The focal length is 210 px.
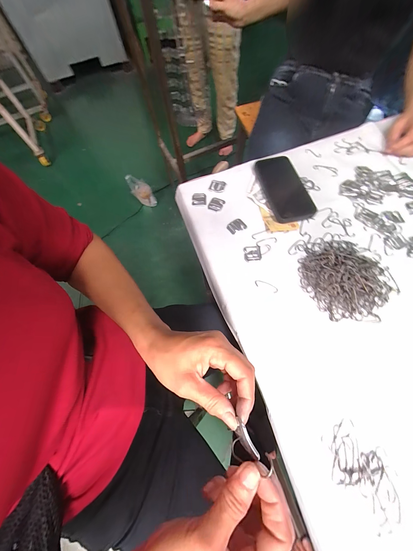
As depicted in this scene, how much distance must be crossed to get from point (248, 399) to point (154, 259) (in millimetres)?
1191

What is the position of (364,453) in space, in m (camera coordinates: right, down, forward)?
(0.205, 0.231, 0.274)

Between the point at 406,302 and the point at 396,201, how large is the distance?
0.220 meters

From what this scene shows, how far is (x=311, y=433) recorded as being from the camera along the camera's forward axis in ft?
0.951

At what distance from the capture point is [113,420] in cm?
26.2

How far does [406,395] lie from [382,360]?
49 millimetres

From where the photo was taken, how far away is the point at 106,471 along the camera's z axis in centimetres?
25.8

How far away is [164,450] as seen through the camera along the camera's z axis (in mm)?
328

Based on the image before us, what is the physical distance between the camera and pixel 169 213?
149.3 centimetres

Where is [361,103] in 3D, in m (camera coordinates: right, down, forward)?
(0.495, -0.548, 0.674)

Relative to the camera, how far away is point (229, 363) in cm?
19.1

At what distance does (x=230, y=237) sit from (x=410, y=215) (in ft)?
1.183

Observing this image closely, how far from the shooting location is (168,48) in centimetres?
100.4

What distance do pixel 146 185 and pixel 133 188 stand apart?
8.5cm

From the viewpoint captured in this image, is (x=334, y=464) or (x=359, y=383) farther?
(x=359, y=383)

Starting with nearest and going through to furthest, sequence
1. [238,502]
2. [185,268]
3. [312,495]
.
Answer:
[238,502]
[312,495]
[185,268]

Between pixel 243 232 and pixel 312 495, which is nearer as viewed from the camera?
pixel 312 495

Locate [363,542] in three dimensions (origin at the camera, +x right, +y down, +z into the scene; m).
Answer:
(0.181, 0.309, 0.245)

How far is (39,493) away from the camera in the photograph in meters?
0.214

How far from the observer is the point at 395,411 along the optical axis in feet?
0.961

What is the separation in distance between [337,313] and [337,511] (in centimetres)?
24.6

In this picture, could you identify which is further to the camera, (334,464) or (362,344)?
(362,344)

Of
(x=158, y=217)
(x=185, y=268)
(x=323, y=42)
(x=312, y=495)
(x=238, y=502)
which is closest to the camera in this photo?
(x=238, y=502)
